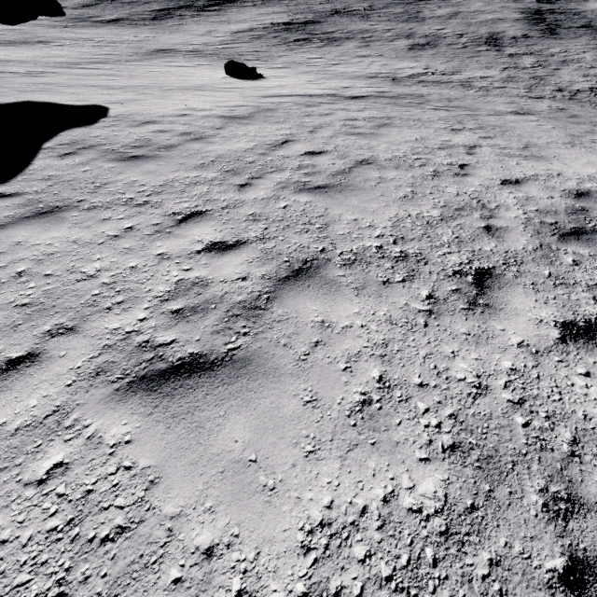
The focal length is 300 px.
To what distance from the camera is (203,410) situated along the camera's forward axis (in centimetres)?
225

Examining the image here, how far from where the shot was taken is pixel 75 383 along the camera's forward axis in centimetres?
238

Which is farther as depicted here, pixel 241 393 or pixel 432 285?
pixel 432 285

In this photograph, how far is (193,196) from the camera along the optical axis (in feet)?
16.7

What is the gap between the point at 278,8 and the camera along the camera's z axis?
43.4 metres

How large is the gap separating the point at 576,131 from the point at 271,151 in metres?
12.0

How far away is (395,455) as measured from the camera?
2076 mm

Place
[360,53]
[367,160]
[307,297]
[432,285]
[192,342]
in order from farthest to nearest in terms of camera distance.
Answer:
[360,53] > [367,160] > [432,285] > [307,297] > [192,342]

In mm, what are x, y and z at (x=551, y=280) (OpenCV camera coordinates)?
(3122, -224, 3680)

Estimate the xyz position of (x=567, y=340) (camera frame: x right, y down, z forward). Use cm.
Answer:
(266, 42, 296)

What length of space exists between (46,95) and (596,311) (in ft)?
52.1

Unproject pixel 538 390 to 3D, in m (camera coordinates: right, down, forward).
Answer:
(2.03, 0.78, 2.52)

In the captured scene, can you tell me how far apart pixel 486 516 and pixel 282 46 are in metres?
38.4

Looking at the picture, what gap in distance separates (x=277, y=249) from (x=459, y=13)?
54145mm

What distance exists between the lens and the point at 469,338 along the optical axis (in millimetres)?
2922

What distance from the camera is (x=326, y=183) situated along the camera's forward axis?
5.59 m

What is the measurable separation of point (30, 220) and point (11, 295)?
187 cm

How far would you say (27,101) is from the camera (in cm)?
966

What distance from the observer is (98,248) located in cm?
385

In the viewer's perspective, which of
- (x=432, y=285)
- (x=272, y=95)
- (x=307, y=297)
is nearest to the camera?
(x=307, y=297)

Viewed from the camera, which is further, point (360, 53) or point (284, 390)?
point (360, 53)

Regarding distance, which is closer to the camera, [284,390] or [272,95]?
[284,390]

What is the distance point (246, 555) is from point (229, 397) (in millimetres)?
974
